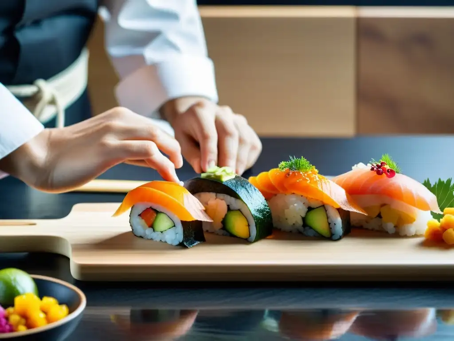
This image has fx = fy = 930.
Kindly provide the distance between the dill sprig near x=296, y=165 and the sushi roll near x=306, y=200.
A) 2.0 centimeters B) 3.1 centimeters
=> B
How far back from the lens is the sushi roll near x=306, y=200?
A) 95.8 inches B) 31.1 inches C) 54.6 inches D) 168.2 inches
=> B
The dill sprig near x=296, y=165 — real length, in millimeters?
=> 31 millimeters
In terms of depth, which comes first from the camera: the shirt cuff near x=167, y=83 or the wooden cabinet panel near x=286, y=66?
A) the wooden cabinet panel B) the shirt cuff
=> B
